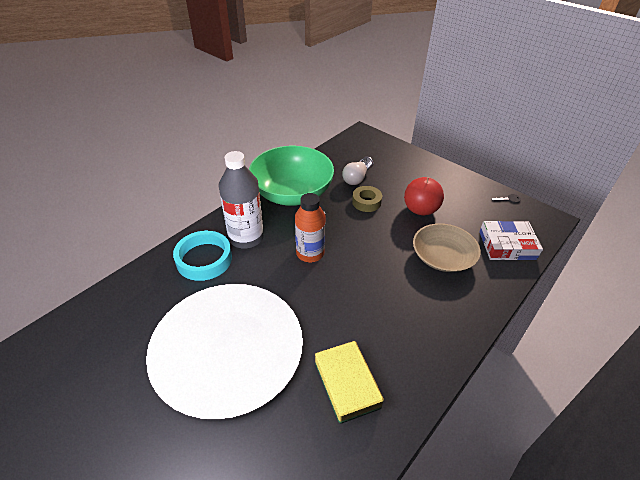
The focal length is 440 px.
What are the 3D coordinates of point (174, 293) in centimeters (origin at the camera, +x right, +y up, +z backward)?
(-23.3, -8.6, -71.2)

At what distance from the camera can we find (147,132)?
2.700 meters

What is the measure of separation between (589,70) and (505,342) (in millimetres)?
983

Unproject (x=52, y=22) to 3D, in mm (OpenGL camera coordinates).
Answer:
(-2171, 1765, -3610)

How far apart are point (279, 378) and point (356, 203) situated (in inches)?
15.20

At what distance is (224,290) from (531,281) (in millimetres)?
504

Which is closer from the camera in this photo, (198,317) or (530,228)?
(198,317)

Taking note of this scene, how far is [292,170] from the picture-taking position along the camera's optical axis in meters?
0.931

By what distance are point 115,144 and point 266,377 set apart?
2.415 meters

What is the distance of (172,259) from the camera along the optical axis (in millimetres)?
765

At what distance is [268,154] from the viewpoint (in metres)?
0.909

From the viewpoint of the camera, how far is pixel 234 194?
0.700 metres

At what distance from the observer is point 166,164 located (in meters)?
2.469

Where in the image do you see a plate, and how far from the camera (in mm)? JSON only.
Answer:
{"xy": [224, 351], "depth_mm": 635}

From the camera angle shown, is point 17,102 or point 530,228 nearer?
point 530,228

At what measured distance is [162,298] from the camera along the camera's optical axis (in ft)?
2.313

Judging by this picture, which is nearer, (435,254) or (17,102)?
(435,254)

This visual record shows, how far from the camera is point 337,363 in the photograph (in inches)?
23.57
